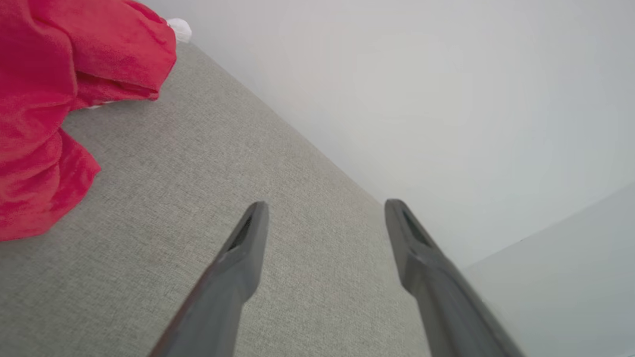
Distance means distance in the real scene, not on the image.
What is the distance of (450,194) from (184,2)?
67.0cm

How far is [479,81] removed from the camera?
0.53 metres

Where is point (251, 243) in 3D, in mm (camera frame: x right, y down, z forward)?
(-19, 18, 85)

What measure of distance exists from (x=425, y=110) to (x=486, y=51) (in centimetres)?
14.6

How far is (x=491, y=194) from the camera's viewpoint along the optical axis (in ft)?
2.22

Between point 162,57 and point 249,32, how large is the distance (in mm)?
352

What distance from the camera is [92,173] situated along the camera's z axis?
185mm

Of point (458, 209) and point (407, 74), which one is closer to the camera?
point (407, 74)

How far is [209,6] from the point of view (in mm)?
496

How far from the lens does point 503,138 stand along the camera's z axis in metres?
0.59

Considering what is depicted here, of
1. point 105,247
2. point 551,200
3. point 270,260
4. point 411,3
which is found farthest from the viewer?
point 551,200

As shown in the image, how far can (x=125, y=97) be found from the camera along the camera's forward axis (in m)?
0.21

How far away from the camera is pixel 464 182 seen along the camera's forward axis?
661 mm

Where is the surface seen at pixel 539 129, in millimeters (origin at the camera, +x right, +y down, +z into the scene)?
(455, -100, 574)

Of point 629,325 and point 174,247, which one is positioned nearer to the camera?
point 174,247

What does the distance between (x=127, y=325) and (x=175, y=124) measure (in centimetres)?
17.2

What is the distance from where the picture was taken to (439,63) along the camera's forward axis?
0.52 m

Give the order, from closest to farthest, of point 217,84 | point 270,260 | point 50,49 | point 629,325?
point 50,49
point 270,260
point 217,84
point 629,325

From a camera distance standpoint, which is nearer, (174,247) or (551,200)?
(174,247)

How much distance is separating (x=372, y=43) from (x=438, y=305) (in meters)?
0.52

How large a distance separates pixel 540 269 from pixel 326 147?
0.80 meters

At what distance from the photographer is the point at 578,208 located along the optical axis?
68.0 centimetres

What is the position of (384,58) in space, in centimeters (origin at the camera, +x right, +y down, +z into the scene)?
(12.2, -21.9, 52.0)
